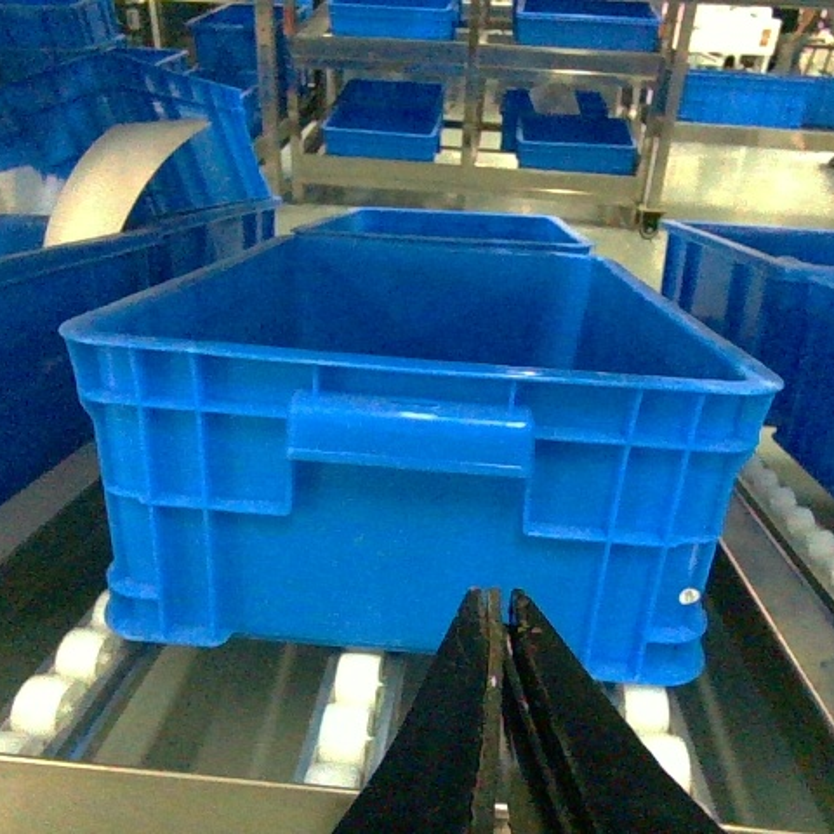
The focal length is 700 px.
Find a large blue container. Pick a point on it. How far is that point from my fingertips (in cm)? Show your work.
Where the fingertips would meet: pixel (496, 591), depth ≈ 10.0 cm
Large blue container: pixel (351, 430), depth ≈ 29.2 cm
Forward = object depth - fingertip depth = 29.2 - 10.0 = 19.2 cm
Right of the fingertips ≈ -4.4 cm
Down from the fingertips ≈ -2.4 cm
Distance = √(forward² + right² + down²) = √(19.2² + (-4.4)² + (-2.4)²) = 19.8 cm
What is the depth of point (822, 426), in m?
0.622
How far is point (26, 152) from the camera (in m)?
0.726
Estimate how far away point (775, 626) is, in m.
0.382
